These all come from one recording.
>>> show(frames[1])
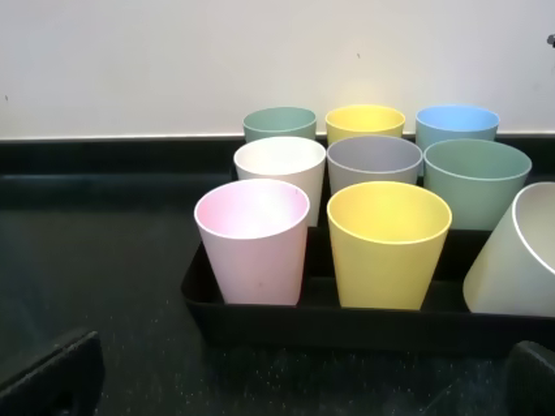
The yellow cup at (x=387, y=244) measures 64 mm across.
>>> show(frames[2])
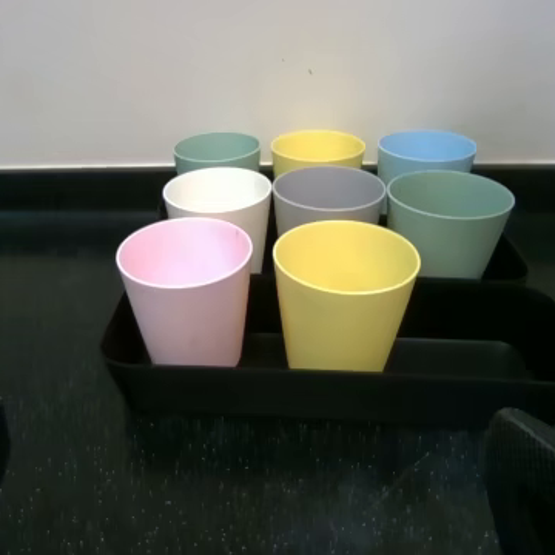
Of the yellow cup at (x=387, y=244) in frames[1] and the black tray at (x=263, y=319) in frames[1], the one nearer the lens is the yellow cup.
